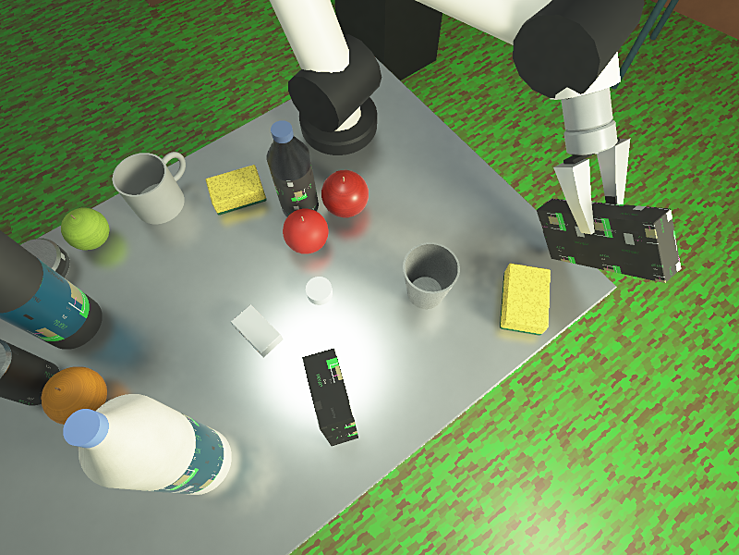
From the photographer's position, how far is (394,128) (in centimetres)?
94.5

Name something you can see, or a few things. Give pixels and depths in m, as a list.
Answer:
- cap (319, 290): 0.784 m

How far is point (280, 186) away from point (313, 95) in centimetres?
16.4

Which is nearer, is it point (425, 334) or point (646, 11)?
point (425, 334)

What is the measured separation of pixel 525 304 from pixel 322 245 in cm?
32.8

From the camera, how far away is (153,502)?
67.6 centimetres

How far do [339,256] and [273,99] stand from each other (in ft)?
5.088

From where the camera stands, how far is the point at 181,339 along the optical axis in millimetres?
773

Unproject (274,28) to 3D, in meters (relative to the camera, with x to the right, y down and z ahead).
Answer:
(-0.442, -1.163, 2.336)

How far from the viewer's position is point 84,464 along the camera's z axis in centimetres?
46.1

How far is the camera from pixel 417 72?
2.208 m

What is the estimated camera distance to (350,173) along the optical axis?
818 mm

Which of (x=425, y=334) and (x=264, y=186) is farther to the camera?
(x=264, y=186)

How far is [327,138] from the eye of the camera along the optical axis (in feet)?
2.926

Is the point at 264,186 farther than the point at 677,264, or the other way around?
the point at 264,186

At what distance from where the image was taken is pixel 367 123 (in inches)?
35.64

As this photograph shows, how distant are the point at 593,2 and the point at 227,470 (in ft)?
2.413

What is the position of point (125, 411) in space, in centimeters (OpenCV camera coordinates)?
(-22.6, 12.3, 46.3)
